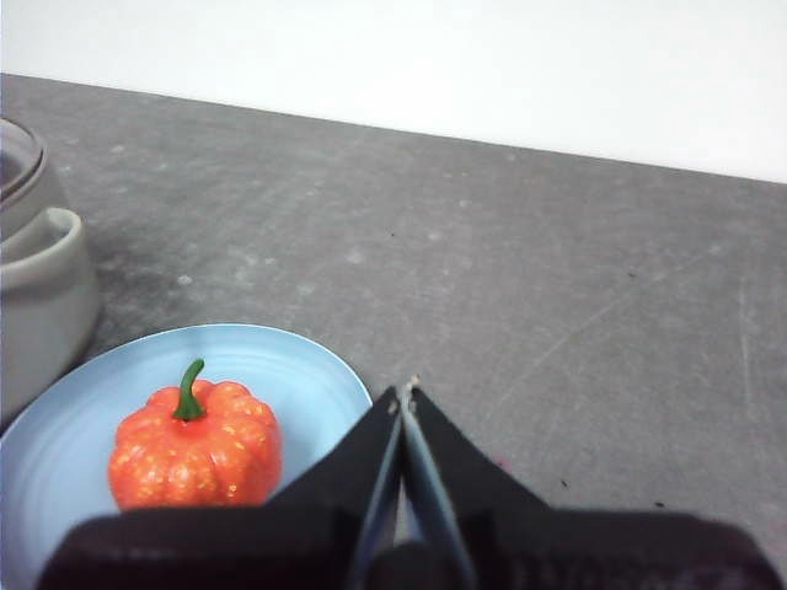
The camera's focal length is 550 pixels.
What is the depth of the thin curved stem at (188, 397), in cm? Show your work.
Actual size ≈ 2.6 cm
Endpoints: (188, 366), (188, 420)
Apparent size = 420 − 366 = 54 px
Depth = focal length × actual size ÷ apparent size = 550 × 2.6 ÷ 54 = 26.5 cm
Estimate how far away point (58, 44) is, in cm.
83.7
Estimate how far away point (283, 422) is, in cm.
34.4
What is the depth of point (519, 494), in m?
0.082
